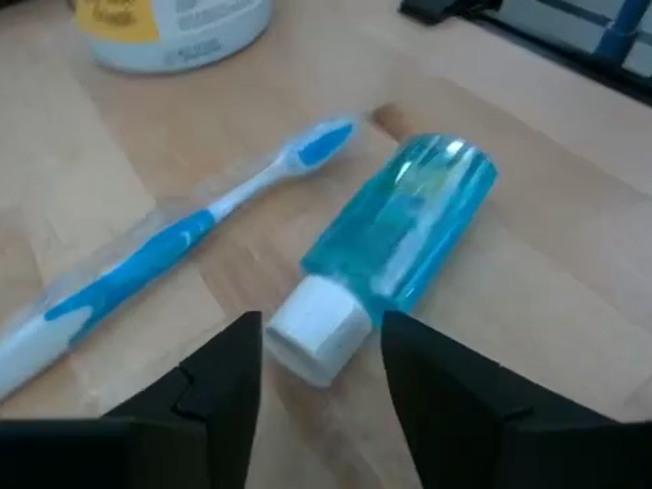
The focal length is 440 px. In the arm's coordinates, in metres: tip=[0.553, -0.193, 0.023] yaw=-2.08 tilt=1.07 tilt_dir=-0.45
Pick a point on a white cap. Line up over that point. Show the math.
White cap: pixel (319, 326)
Spot straight below the gripper: (319, 325)
Error right in the picture ≈ 0.000 m
Error up in the picture ≈ -0.001 m
Picture right, in the arm's axes = (cos(yaw), sin(yaw)) = (cos(-2.08), sin(-2.08)) = (-0.487, -0.873)
Picture up, in the arm's axes = (-sin(yaw), cos(yaw)) = (0.873, -0.487)
Move = error right × picture right + error up × picture up = 0.000 × (-0.487, -0.873) + (-0.001) × (0.873, -0.487) = (-0.001, 0.000) m
Goal = tip + move = (0.553, -0.193) + (-0.001, 0.000) = (0.552, -0.193) m
Length of the move = √((-0.001)² + 0.000²) = 0.001 m
Lined up already (within 0.02 m)? 0.001 < 0.02, so yes
